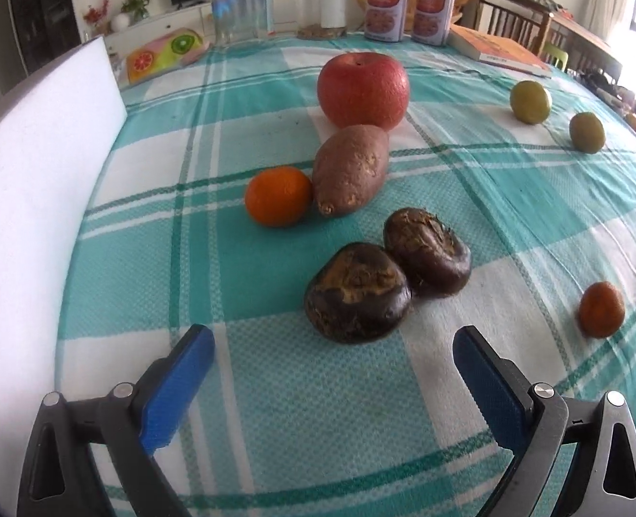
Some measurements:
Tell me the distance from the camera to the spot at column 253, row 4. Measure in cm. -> 28.5 centimetres
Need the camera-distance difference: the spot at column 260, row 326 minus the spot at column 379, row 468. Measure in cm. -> 3.3 centimetres
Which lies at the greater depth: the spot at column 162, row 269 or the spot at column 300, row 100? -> The spot at column 300, row 100
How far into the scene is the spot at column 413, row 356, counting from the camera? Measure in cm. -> 11.6 centimetres
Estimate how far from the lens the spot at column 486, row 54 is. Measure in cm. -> 32.5 centimetres
